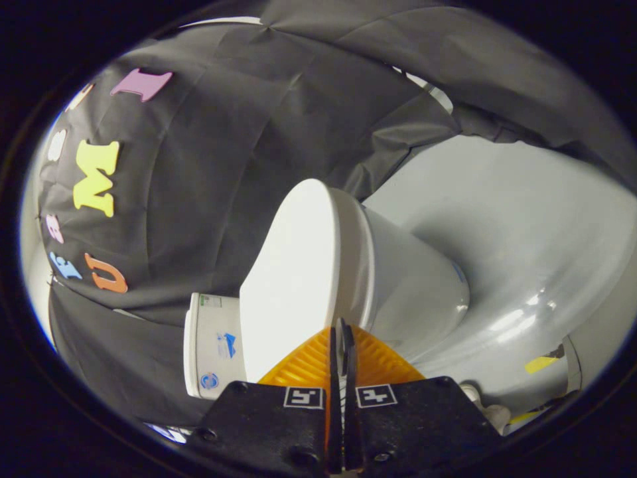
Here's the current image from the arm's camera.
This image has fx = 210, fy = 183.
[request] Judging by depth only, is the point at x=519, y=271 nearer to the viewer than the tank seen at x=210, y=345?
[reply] yes
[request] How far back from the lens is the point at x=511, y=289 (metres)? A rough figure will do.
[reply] 0.29 metres
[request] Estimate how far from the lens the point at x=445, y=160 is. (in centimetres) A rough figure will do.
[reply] 57 centimetres
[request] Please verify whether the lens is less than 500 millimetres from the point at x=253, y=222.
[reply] no
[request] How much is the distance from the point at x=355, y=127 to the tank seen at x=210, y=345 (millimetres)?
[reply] 917 millimetres
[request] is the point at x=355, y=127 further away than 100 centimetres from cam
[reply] no
